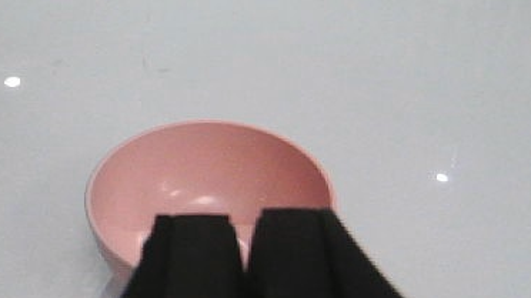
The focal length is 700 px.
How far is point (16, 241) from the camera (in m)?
0.422
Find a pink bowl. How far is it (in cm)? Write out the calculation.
Location: (199, 167)
Endpoints: (88, 209), (325, 172)
Apparent span = √((325 - 88)² + (209 - 172)²) = 240 px
Physical span ≈ 13.5 cm
Distance = focal length × physical span / apparent span = 700 × 13.5 / 240 = 39.4 cm
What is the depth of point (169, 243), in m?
0.098
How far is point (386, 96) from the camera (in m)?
0.587
